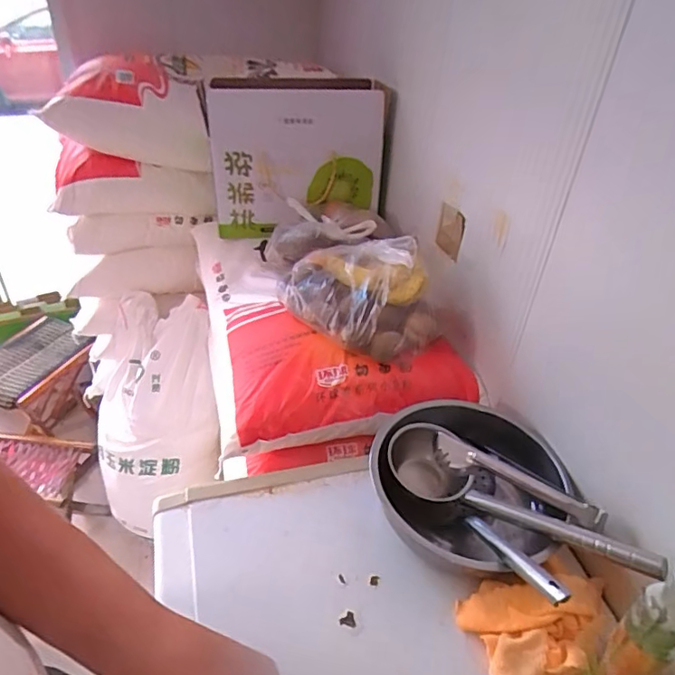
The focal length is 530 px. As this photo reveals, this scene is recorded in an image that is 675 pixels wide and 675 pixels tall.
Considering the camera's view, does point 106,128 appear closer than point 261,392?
No

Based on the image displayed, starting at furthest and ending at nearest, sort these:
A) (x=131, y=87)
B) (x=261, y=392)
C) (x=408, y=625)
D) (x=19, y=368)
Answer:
(x=19, y=368), (x=131, y=87), (x=261, y=392), (x=408, y=625)

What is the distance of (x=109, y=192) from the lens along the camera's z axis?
4.143ft

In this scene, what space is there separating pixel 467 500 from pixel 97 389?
1276mm

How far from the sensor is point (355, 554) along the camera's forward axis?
0.670m

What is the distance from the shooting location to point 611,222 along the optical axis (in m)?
0.776

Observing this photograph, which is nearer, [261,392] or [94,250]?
[261,392]

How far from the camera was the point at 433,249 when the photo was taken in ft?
3.346

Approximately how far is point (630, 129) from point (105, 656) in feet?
2.993

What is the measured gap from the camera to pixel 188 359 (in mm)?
1395

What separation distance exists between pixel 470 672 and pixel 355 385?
40.9 cm

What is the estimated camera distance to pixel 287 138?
44.05 inches

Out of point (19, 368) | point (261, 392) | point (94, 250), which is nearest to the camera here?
point (261, 392)

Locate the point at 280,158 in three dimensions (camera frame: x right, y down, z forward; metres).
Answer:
(-0.124, -0.392, 1.156)

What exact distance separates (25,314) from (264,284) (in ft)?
4.048

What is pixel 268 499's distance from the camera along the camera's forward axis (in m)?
0.726

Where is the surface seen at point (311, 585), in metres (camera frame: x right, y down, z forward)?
(-0.031, 0.301, 0.639)

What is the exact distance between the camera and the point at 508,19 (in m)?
0.626

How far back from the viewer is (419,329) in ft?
2.863

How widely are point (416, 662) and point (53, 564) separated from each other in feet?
1.383

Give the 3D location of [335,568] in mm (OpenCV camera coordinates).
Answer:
(-3, 288, 656)

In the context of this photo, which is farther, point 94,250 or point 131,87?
point 94,250

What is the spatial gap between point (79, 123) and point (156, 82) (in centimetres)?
18.9
